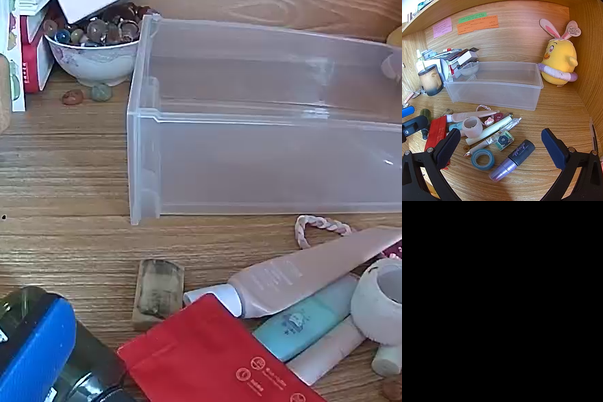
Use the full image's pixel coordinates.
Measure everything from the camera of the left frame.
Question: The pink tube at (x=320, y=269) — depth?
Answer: 21.9 centimeters from the camera.

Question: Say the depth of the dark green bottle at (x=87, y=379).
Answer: Approximately 13.9 centimeters.

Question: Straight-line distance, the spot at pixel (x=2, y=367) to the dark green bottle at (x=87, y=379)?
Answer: 7.1 centimeters or so.

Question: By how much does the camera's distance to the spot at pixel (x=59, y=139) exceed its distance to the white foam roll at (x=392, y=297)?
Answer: About 13.0 centimeters.

